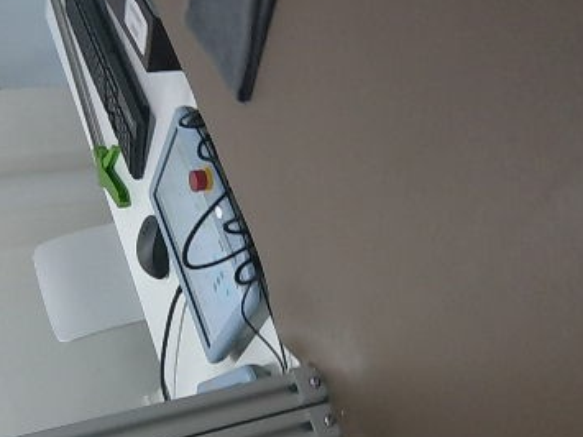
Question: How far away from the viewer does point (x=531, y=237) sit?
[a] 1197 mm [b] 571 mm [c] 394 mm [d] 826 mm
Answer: c

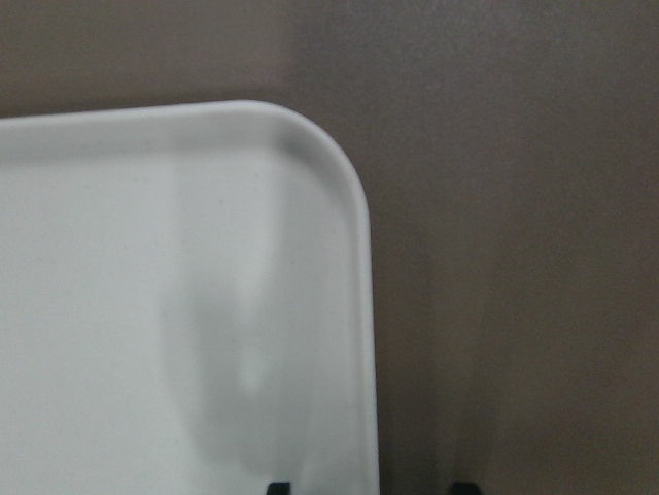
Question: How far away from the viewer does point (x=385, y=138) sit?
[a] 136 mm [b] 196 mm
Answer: a

